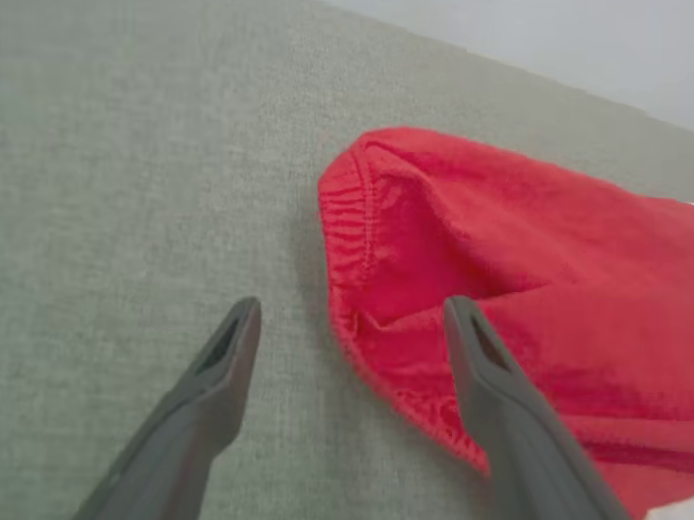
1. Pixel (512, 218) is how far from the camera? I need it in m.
Approx. 0.181m
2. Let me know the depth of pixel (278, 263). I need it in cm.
Approx. 16.3cm
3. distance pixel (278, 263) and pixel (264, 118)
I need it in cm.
Approx. 7.9cm
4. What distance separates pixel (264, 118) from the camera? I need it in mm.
Approx. 208mm
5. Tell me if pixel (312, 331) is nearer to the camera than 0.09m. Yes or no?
No
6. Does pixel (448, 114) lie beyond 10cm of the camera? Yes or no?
Yes
